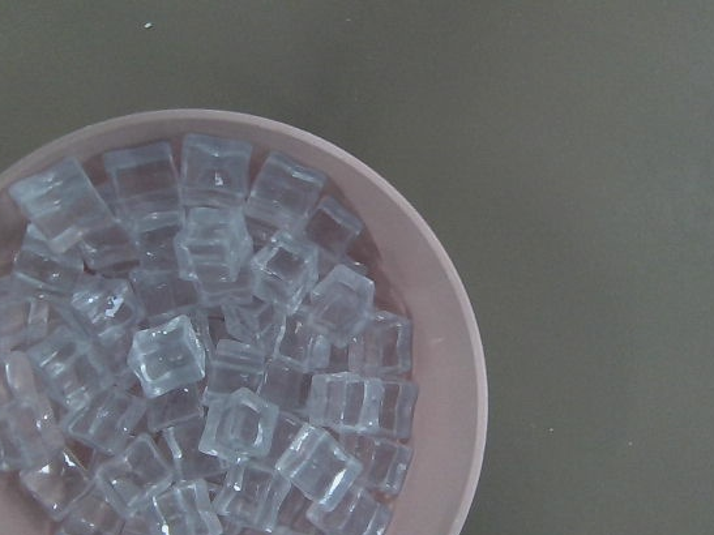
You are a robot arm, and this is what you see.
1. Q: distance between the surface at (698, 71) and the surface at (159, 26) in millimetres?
287
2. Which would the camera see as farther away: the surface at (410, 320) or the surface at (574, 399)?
surface at (574, 399)
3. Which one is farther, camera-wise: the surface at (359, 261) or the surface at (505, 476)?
surface at (505, 476)
